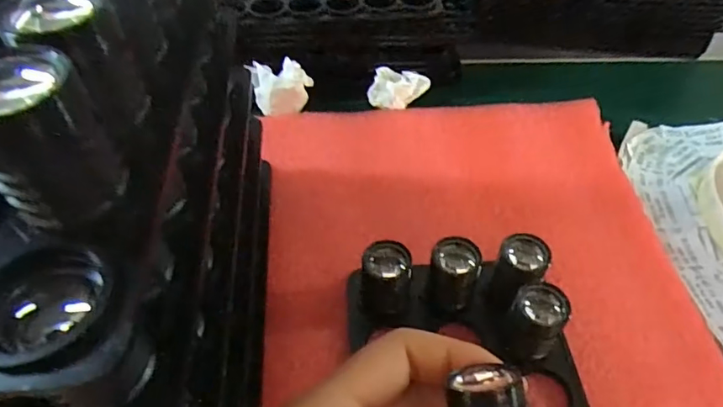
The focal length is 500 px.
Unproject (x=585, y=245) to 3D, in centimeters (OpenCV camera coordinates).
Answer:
(12.2, 2.3, 27.3)

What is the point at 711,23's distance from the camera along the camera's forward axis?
0.385 m

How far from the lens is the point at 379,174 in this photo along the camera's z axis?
30.7 centimetres

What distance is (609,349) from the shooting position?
0.773 feet

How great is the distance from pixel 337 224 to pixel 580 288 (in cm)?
13.1

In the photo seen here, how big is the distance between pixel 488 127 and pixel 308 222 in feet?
0.448

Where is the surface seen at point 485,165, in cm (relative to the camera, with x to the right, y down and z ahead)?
(7.7, -2.4, 31.2)

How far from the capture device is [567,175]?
0.305 metres

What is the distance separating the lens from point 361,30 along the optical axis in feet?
1.184

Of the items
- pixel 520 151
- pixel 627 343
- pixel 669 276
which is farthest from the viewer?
pixel 520 151

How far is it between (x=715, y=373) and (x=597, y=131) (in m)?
0.158

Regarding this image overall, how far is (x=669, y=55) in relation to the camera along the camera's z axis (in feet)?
1.329

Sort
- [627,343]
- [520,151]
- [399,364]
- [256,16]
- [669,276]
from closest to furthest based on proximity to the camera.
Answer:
[399,364] → [627,343] → [669,276] → [520,151] → [256,16]

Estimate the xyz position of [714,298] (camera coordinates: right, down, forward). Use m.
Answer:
(0.183, 0.050, 0.261)

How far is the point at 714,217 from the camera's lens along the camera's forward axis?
0.928 ft

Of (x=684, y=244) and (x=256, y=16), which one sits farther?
(x=256, y=16)

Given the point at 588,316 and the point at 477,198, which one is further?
the point at 477,198

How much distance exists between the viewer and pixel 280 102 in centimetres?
34.3

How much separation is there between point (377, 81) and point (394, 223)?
4.92 inches

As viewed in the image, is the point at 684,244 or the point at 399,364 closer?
the point at 399,364

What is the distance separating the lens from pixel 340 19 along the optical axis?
361 millimetres

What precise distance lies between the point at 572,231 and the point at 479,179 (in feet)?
0.199

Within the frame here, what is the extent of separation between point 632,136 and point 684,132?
0.047 m
